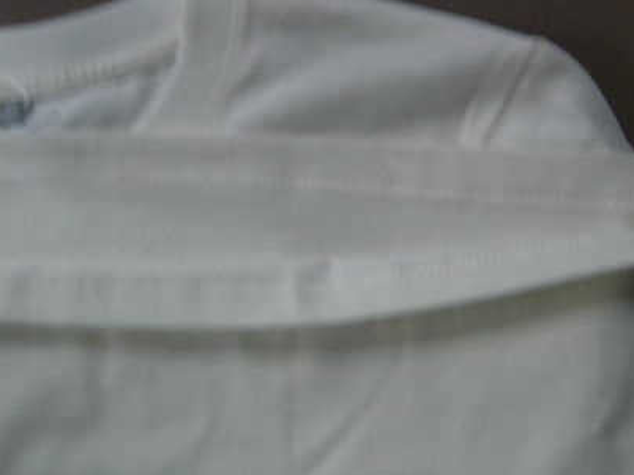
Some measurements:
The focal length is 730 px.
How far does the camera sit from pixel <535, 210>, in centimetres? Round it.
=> Pixel <535, 210> sits about 26 cm away.
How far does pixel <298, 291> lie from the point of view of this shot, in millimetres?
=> Approximately 268 mm.
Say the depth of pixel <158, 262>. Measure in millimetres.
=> I'd estimate 277 mm.
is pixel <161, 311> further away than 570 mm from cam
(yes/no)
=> no
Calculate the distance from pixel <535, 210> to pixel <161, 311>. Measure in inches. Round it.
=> About 6 in, straight-line.
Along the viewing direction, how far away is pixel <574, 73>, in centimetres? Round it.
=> Its depth is about 26 cm.
